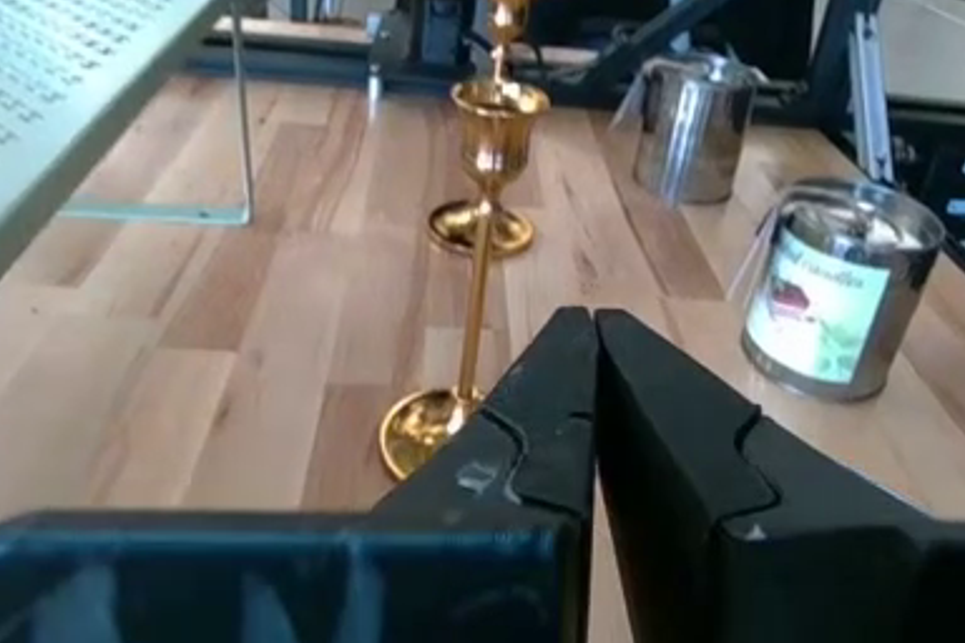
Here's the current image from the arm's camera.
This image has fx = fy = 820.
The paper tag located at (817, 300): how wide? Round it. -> 0.05 m
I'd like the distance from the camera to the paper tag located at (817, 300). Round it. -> 0.39 m
